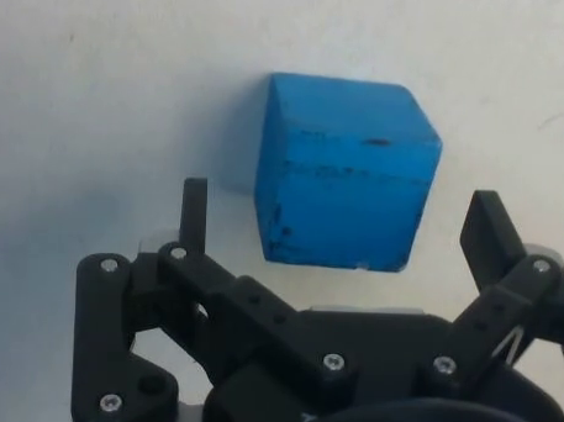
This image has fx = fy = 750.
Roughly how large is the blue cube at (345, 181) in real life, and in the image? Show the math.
Actual size ≈ 6.7 cm
Edge pixels: (337, 266), (356, 81)
Size in the image = √((356 − 337)² + (266 − 81)²) = 186 px
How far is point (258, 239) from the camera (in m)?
0.309
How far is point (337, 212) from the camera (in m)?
0.245
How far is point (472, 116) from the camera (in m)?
0.283
